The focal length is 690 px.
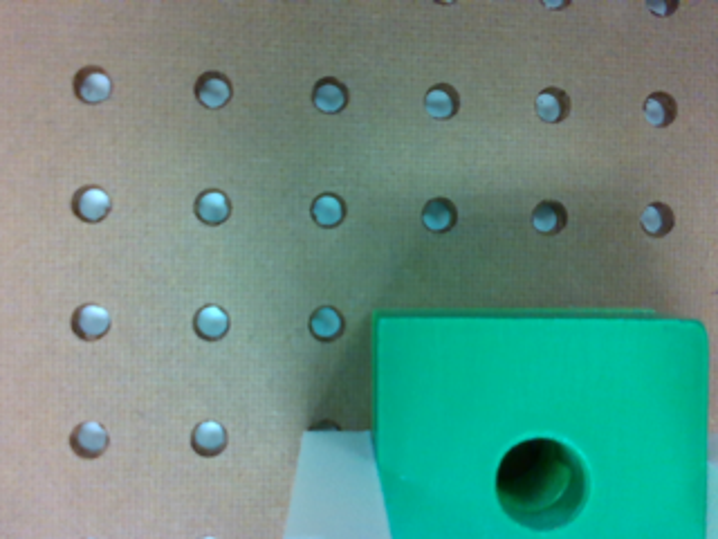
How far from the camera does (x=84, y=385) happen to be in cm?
14.9

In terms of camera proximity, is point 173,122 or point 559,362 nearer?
point 559,362

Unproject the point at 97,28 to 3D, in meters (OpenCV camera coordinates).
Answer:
(-0.056, -0.051, 0.148)

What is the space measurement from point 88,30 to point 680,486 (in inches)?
5.76

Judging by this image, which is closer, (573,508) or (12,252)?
(573,508)

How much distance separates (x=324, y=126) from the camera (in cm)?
15.2

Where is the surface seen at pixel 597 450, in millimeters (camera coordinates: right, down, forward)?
(41, 32, 121)

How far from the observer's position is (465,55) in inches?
6.10

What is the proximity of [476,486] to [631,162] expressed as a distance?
84 mm

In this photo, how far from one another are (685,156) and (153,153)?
0.394ft

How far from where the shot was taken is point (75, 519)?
149 millimetres

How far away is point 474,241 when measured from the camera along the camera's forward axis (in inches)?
6.13

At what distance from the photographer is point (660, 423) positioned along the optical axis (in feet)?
0.40

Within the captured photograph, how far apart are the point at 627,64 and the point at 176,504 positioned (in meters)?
0.14

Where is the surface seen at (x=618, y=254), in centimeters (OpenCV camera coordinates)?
(5.9, -0.3, 15.9)

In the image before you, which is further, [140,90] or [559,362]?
[140,90]

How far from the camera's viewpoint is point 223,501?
15.2cm

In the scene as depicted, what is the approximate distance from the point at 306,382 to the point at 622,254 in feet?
0.26

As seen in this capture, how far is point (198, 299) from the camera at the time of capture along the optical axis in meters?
0.15

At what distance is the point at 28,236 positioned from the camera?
0.483ft

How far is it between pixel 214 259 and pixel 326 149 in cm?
3.5
